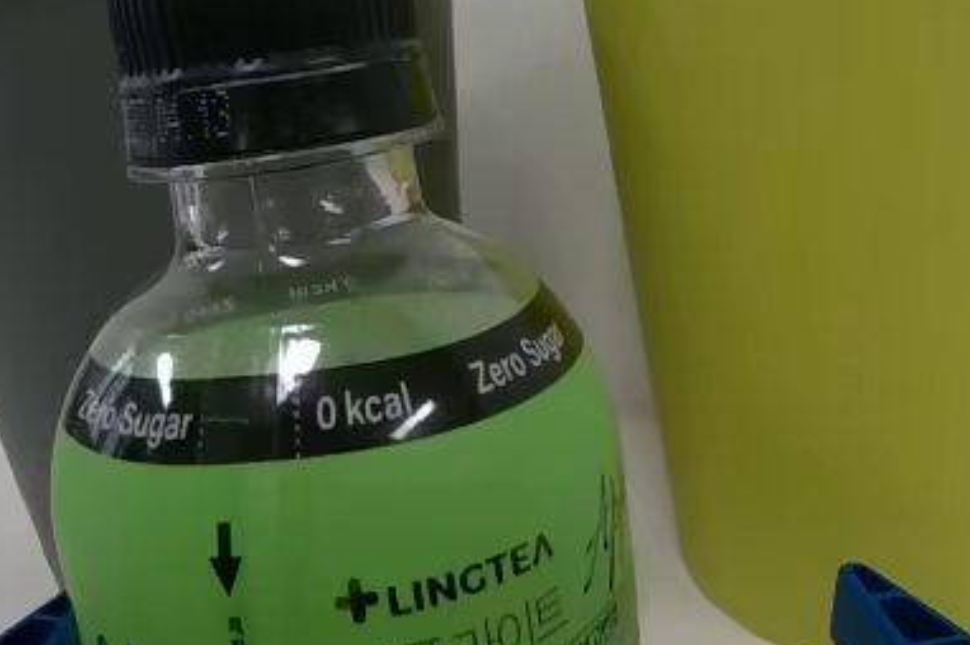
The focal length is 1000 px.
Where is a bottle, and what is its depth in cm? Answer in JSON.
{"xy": [346, 562], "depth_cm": 8.5}
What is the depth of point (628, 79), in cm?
27.7
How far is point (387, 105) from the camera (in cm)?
9.6
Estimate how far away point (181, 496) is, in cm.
8.7
